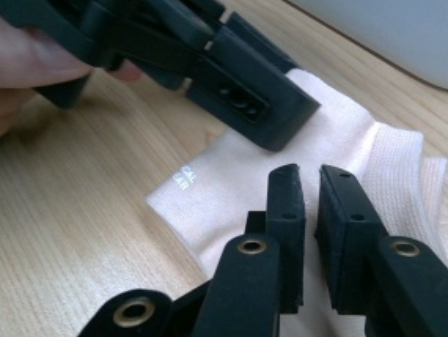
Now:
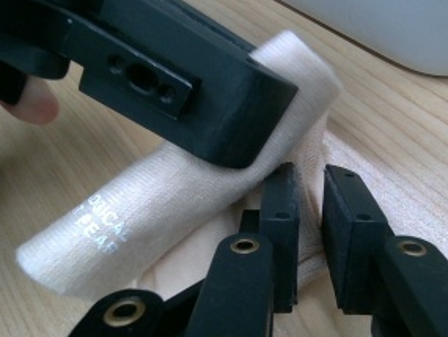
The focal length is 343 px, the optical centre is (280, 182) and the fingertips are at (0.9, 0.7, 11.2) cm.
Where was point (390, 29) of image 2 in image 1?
[416, 47]
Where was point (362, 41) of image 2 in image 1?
[386, 56]
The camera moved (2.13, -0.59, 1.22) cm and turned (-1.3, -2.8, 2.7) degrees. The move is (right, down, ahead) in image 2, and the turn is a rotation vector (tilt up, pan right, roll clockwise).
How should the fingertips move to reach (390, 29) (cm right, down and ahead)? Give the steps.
In image 1: (416, 47)
Lens distortion: small
Without the rotation = (416, 47) rotated by (1.3, 2.8, -2.7) degrees = (430, 28)
Parallax in x = 430 - 390 = 40 px
Pixels from centre = 430 - 280 = 150 px
Depth = (focal length · move right - pixels from centre · move ahead) / parallax = (343 · 2.13 - 150 · 1.22) / 40 = (730.59 - 183) / 40 = 547.59 / 40 = 13.7 cm
Right of the camera = (x - centre x) · depth / focal length = (390 - 280) · 13.7 / 343 = 4.4 cm
Down from the camera = (y - centre y) · depth / focal length = (29 - 182) · 13.7 / 343 = -6.1 cm
From the fingertips = (right, down, depth) - fingertips = (4.4, -6.1, 13.7) - (0.9, 0.7, 11.2) = (3.5, -6.8, 2.5) cm
Between the fingers? no
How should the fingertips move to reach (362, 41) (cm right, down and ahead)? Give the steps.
In image 1: (386, 56)
Lens distortion: small
Without the rotation = (386, 56) rotated by (1.3, 2.8, -2.7) degrees = (399, 40)
Parallax in x = 399 - 362 = 37 px
Pixels from centre = 399 - 280 = 119 px
Depth = (focal length · move right - pixels from centre · move ahead) / parallax = (343 · 2.13 - 119 · 1.22) / 37 = (730.59 - 145.18) / 37 = 585.41 / 37 = 15.8 cm
Right of the camera = (x - centre x) · depth / focal length = (362 - 280) · 15.8 / 343 = 3.8 cm
Down from the camera = (y - centre y) · depth / focal length = (41 - 182) · 15.8 / 343 = -6.5 cm
From the fingertips = (right, down, depth) - fingertips = (3.8, -6.5, 15.8) - (0.9, 0.7, 11.2) = (2.9, -7.2, 4.6) cm
Between the fingers? no
